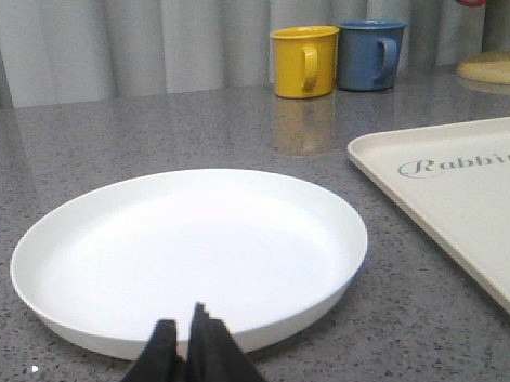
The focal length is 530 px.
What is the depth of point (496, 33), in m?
0.688
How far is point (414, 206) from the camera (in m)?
0.303
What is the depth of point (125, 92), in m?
0.695
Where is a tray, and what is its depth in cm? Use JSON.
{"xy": [264, 248], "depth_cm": 30.0}
